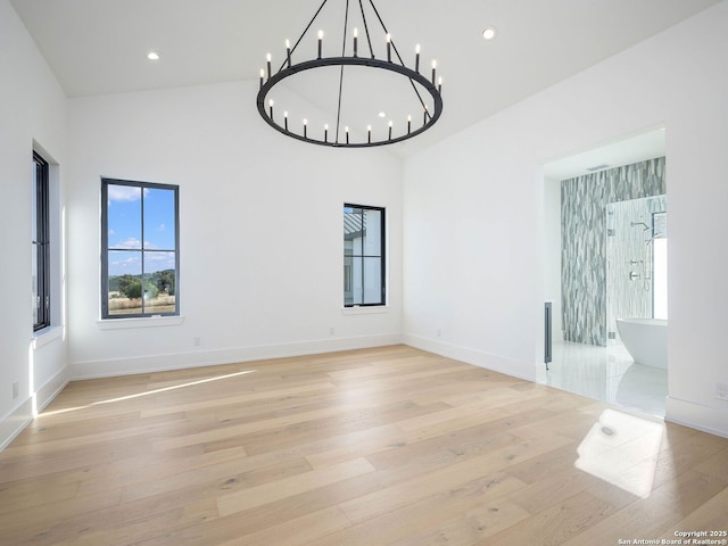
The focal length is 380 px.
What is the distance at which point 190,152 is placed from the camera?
183 inches

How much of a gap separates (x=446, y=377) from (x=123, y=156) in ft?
14.5

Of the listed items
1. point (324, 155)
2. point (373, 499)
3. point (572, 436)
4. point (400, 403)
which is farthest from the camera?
point (324, 155)

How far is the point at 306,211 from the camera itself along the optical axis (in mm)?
5355

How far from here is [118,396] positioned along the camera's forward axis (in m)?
3.57

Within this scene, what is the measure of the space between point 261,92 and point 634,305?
241 inches

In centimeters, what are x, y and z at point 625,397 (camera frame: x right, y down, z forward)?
(242, 116, 350)

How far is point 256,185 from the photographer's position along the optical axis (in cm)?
502

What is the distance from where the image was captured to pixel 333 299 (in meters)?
5.56

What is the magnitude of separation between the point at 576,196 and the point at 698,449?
15.9 ft

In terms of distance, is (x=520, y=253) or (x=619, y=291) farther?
(x=619, y=291)

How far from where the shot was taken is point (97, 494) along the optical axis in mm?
2002

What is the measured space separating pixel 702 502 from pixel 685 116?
2.61m

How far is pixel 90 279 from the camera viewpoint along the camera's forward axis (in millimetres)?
4156

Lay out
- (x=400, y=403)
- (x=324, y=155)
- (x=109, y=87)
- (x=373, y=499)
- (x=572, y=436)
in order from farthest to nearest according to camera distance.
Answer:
(x=324, y=155) → (x=109, y=87) → (x=400, y=403) → (x=572, y=436) → (x=373, y=499)

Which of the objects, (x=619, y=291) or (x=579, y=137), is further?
(x=619, y=291)

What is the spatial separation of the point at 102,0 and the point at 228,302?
3144 millimetres

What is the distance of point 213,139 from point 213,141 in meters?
0.03

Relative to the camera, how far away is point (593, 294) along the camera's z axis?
6.18 meters

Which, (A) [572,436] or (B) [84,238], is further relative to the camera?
(B) [84,238]

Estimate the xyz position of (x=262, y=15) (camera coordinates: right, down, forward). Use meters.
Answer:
(-0.92, -2.34, 3.43)

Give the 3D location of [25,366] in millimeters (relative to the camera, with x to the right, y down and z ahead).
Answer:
(-2668, 740, 2979)

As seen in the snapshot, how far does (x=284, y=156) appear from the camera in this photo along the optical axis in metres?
5.22
